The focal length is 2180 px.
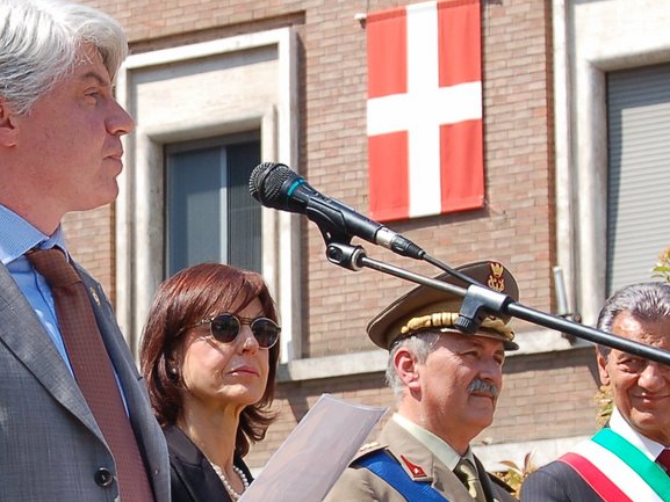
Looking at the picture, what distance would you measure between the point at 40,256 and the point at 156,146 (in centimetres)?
1648

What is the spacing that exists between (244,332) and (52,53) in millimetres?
1645

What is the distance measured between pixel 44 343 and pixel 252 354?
179 cm

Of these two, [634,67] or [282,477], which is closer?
[282,477]

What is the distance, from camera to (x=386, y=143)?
19043mm

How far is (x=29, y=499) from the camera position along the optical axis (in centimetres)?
366

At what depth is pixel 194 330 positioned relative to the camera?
558 centimetres

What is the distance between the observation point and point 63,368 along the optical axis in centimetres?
381

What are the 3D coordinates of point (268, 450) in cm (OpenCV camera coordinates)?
(-56, 171, 1865)

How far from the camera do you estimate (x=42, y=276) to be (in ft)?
13.3

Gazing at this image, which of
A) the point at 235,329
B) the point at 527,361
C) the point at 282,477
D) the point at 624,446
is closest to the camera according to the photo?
the point at 282,477

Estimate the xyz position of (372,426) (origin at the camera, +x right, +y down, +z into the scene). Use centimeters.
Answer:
(7, 32, 401)

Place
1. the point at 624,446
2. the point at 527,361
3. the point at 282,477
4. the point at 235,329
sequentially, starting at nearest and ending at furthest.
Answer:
the point at 282,477, the point at 235,329, the point at 624,446, the point at 527,361

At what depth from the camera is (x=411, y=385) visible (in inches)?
244

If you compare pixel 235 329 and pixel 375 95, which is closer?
pixel 235 329

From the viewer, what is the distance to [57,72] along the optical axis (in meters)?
4.06

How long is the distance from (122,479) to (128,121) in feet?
2.47

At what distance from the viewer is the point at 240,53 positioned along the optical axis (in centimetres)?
2004

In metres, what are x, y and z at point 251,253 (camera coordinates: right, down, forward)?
(-0.76, 0.02, 20.02)

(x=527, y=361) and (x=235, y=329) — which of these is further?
(x=527, y=361)

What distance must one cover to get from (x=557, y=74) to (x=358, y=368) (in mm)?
2972

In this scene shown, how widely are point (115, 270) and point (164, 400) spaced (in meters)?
14.8

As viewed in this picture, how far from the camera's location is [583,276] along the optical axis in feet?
59.5
